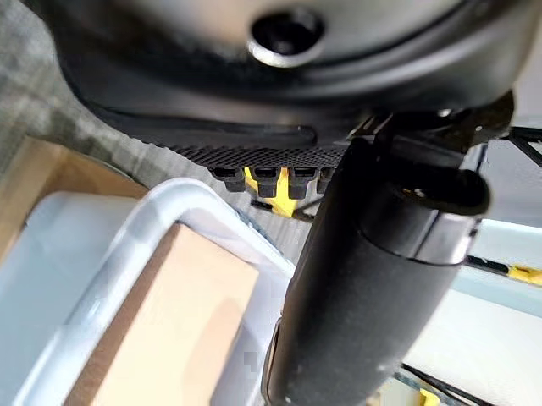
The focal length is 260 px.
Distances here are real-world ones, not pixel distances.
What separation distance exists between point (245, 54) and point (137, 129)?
33 mm

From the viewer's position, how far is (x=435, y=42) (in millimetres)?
42

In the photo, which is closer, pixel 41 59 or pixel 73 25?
pixel 73 25

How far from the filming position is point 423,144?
0.060 m

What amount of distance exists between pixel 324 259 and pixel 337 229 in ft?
0.034

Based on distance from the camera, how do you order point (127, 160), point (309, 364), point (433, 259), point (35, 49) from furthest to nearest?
1. point (127, 160)
2. point (35, 49)
3. point (309, 364)
4. point (433, 259)

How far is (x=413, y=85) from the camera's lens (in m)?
0.049

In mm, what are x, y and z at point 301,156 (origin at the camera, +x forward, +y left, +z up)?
(94, -6, 22)

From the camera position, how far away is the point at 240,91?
0.166 ft

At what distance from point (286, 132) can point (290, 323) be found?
6.7 centimetres

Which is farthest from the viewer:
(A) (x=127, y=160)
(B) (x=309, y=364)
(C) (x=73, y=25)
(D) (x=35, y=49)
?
(A) (x=127, y=160)

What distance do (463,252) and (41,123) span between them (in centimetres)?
68.7

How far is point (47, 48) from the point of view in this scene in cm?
46.7

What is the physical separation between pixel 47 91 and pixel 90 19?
0.646 meters

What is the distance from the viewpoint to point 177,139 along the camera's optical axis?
0.215 feet

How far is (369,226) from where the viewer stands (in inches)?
2.48

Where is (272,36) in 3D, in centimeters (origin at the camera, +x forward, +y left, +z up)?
(4.3, 0.2, 3.0)

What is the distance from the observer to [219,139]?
0.065 meters

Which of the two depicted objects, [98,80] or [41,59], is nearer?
[98,80]

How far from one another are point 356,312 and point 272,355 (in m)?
0.051

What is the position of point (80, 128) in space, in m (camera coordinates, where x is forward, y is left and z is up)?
(0.540, 0.435, 0.186)

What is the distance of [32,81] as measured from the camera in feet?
1.506

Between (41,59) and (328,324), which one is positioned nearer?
(328,324)
